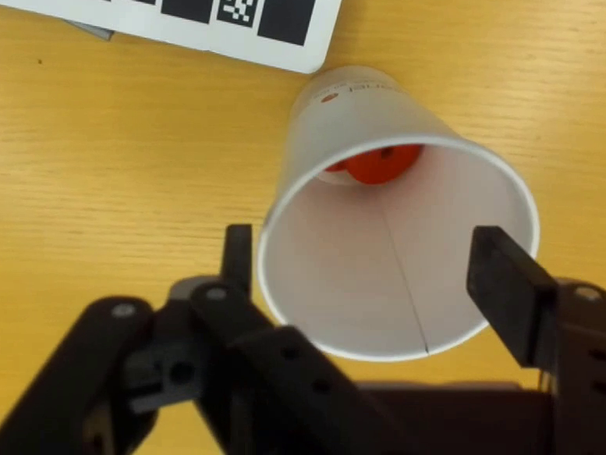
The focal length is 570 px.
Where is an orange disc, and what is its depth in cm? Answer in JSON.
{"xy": [379, 165], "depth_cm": 27.8}
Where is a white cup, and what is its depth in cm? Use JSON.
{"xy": [366, 245], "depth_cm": 24.6}
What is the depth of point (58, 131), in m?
0.281
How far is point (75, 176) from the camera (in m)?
0.293
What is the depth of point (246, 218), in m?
0.305
